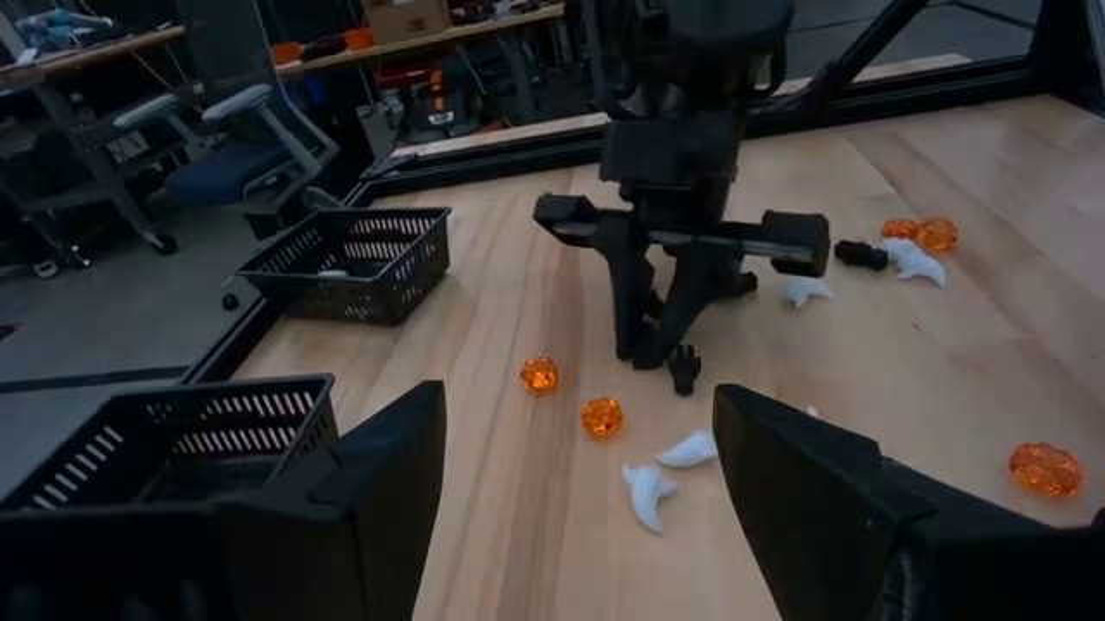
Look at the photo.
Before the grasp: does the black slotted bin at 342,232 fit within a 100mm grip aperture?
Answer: no
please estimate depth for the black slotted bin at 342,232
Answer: 20.9in
